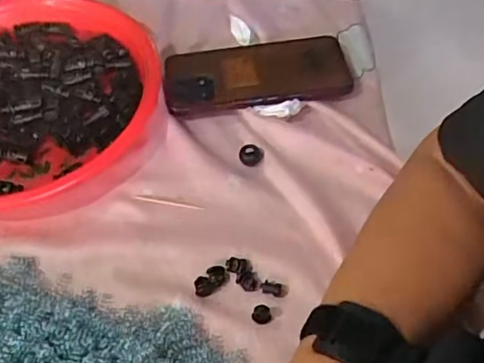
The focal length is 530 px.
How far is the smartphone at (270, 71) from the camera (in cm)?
48.2
